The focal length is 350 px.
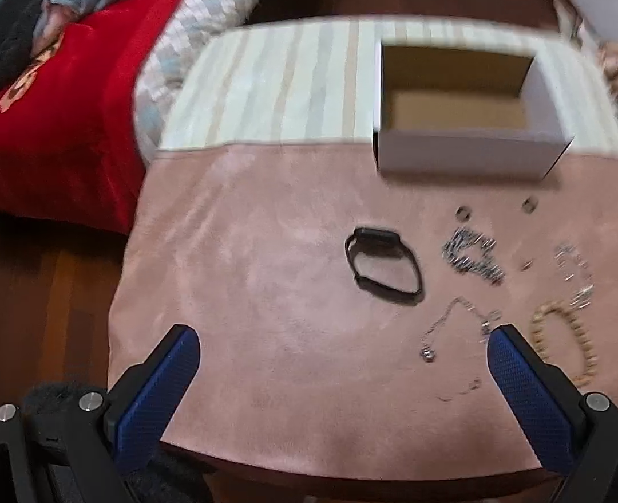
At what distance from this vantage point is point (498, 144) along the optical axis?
26.0cm

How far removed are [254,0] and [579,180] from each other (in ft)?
2.087

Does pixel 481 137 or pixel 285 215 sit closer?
pixel 481 137

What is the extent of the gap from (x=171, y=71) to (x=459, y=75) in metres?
0.384

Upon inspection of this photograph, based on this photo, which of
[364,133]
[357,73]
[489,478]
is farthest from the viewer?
[357,73]

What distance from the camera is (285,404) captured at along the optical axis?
283 mm

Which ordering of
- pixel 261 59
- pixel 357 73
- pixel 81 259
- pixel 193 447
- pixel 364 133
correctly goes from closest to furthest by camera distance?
pixel 193 447 < pixel 364 133 < pixel 357 73 < pixel 261 59 < pixel 81 259

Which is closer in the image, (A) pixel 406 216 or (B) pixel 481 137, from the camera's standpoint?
(B) pixel 481 137

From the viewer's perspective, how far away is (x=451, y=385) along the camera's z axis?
262 mm

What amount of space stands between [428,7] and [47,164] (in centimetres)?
129.3

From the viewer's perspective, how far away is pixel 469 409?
9.92 inches

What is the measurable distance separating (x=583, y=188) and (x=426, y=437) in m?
0.297

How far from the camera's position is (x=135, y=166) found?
45.7 centimetres

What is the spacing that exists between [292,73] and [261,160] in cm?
13.3

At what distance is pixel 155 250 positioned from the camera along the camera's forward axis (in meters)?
0.352

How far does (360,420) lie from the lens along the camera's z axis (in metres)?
0.267

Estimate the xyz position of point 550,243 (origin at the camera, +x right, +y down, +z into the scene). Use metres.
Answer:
(0.229, -0.003, 0.278)

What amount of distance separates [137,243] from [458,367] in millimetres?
346

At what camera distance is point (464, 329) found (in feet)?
0.899

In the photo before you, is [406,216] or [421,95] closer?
[406,216]

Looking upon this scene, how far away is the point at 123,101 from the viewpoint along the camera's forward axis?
39.7 centimetres

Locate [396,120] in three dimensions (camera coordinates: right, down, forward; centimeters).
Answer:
(9.3, -14.0, 34.8)

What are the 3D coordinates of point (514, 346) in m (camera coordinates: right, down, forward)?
(0.060, 0.030, 0.089)
